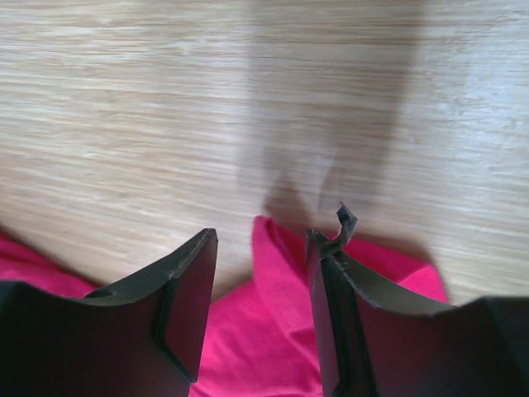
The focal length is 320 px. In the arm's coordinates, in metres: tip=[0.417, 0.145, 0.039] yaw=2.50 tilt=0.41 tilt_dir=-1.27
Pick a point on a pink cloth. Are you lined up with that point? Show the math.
Pink cloth: at (259, 353)
Going straight down, the gripper lands at: (270, 217)
Error right in the picture: about 0.001 m
Error up in the picture: about -0.100 m
Picture right, in the arm's axes = (cos(yaw), sin(yaw)) = (cos(2.50), sin(2.50)) = (-0.801, 0.598)
Picture up, in the arm's axes = (-sin(yaw), cos(yaw)) = (-0.598, -0.801)
Move = error right * picture right + error up * picture up = 0.001 * (-0.801, 0.598) + (-0.100) * (-0.598, -0.801) = (0.059, 0.081) m
New position = tip + move = (0.417, 0.145) + (0.059, 0.081) = (0.476, 0.226) m
Distance to move = sqrt(0.059^2 + 0.081^2) = 0.100 m
Lined up (within 0.02 m)? 0.100 >= 0.02, so no
